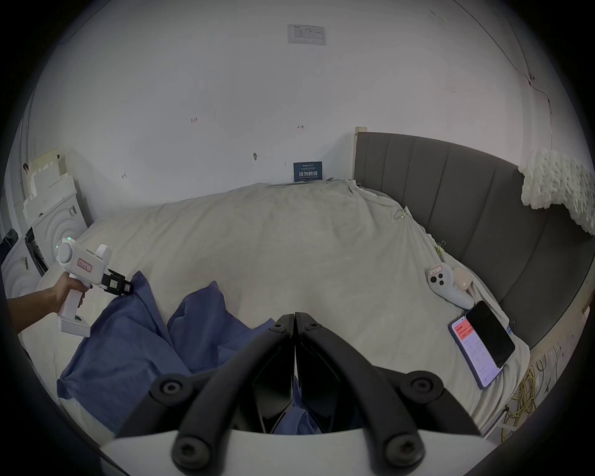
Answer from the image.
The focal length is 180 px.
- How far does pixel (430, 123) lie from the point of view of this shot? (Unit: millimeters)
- 921 mm
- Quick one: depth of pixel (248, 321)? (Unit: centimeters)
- 28.7 cm
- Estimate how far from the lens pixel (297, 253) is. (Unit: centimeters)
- 43.4 cm
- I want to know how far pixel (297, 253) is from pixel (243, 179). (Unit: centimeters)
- 77.0 cm
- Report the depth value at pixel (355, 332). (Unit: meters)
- 0.261 m
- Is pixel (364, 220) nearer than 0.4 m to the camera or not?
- No
